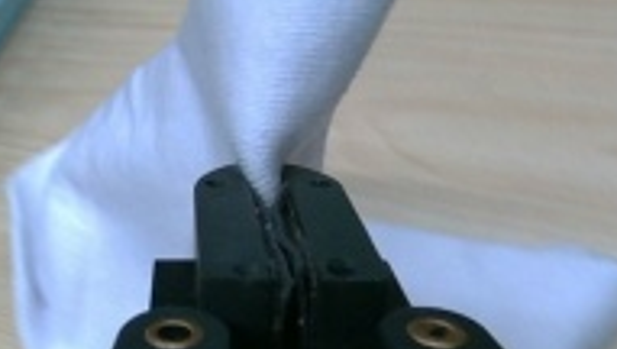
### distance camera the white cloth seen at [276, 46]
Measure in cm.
10.7 centimeters

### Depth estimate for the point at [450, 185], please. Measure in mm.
223 millimeters

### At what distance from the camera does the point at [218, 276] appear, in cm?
7.8 centimeters

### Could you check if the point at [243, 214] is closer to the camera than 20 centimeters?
Yes

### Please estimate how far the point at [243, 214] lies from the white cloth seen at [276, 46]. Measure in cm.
2.9 centimeters

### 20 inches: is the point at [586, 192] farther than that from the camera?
No

